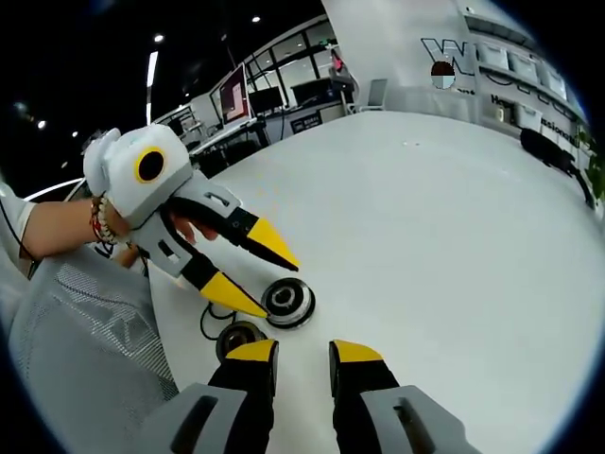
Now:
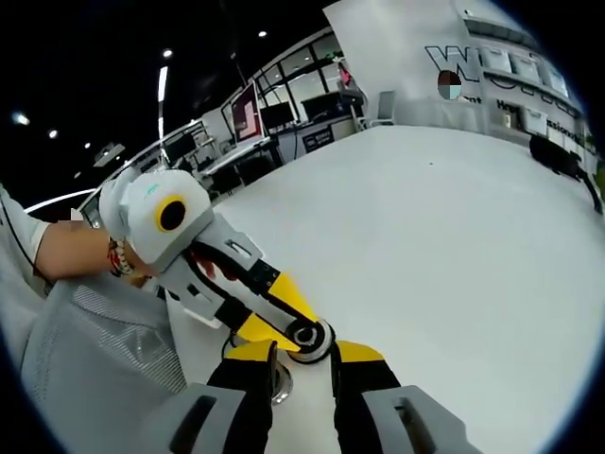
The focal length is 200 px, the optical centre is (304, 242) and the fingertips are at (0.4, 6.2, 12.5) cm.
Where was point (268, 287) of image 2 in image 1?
[247, 232]
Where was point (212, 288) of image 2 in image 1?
[188, 250]
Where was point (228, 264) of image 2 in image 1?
[206, 216]
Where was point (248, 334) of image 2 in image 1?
[221, 293]
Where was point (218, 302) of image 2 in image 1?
[187, 258]
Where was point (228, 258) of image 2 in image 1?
[205, 208]
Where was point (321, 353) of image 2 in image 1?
[300, 315]
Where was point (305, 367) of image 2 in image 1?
[284, 333]
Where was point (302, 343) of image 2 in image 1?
[280, 305]
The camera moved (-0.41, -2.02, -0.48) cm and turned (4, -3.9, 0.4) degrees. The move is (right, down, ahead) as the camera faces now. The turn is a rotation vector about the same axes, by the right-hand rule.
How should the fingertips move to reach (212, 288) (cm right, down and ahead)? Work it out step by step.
In image 1: (188, 250)
Lens distortion: too large to triangulate
Depth by eye ≈ 14.5 cm
Right of the camera ≈ -7.3 cm
Down from the camera ≈ 3.7 cm
From the fingertips = (right, down, depth) - fingertips = (-7.3, 3.7, 14.5) - (0.4, 6.2, 12.5) = (-7.7, -2.5, 2.0) cm
If I closed now, would that point be between the fingertips? no
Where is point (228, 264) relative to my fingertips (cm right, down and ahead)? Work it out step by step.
In image 1: (206, 216)
Lens distortion: too large to triangulate
Depth by eye ≈ 16.3 cm
Right of the camera ≈ -6.5 cm
Down from the camera ≈ 1.9 cm
From the fingertips = (right, down, depth) - fingertips = (-6.5, 1.9, 16.3) - (0.4, 6.2, 12.5) = (-6.9, -4.3, 3.8) cm
If I closed now, would that point be between the fingertips? no
